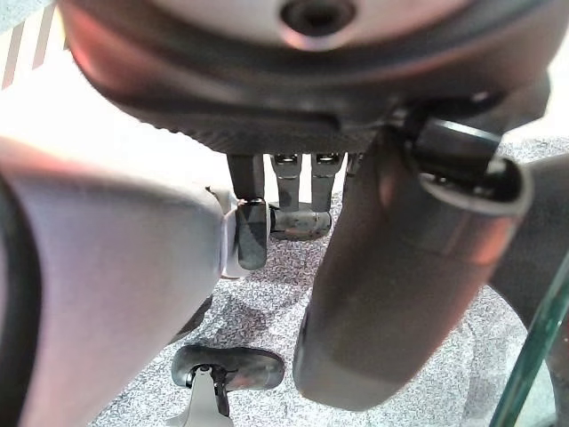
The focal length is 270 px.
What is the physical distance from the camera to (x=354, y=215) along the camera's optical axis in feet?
0.229

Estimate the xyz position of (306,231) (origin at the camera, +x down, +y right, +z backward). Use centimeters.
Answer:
(1.2, 1.3, -47.2)

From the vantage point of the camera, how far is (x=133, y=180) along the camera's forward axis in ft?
0.235

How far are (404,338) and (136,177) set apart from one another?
85 millimetres

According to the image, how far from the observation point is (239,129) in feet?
0.220

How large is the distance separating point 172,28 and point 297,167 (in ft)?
0.329

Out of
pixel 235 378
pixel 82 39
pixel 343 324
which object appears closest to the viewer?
pixel 82 39

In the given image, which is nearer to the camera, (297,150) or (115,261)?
(115,261)

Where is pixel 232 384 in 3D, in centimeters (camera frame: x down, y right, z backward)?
(27.5, -11.4, -46.5)

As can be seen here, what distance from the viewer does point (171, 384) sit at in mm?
525

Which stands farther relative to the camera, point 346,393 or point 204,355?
point 204,355

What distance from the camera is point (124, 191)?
6.3 centimetres

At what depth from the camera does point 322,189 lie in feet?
0.495

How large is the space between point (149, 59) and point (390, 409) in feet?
2.205

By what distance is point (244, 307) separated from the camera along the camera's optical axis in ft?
1.711

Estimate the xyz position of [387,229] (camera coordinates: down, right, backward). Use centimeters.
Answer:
(0.1, 1.9, -5.8)

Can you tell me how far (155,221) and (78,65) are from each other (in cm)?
4.2

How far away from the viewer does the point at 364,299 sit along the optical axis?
2.70 inches

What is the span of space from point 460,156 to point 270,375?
53.6 centimetres

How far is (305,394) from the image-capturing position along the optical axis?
100 mm

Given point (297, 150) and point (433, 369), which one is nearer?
point (297, 150)

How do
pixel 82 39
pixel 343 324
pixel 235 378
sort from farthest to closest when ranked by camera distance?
pixel 235 378 → pixel 343 324 → pixel 82 39

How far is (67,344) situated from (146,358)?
4.0 cm
